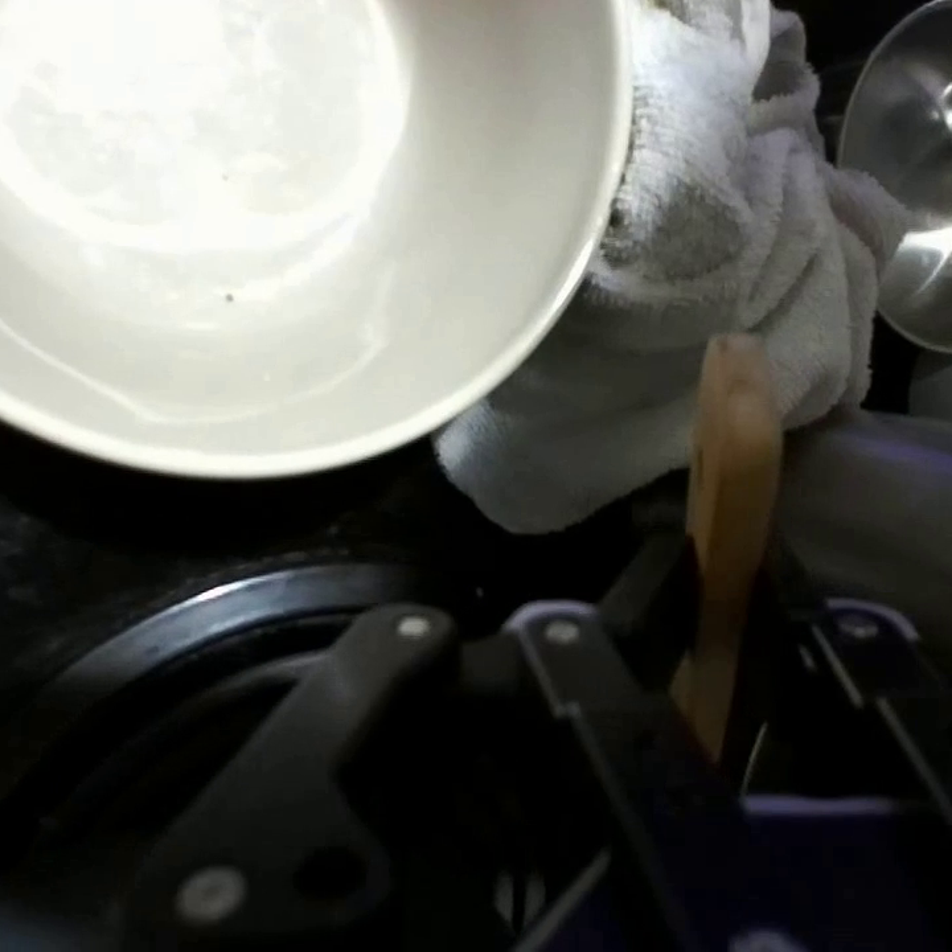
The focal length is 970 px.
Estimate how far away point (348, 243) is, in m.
0.252
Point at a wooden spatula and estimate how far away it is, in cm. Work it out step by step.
Location: (735, 438)
Edge pixels: (693, 543), (764, 551)
Size in pixels = √((764 − 693)² + (551 − 543)²) = 71 px
True size ≈ 1.1 cm
Depth = focal length × true size / size in pixels = 970 × 1.1 / 71 = 15.0 cm
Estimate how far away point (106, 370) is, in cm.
20.9
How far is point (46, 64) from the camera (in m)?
0.218
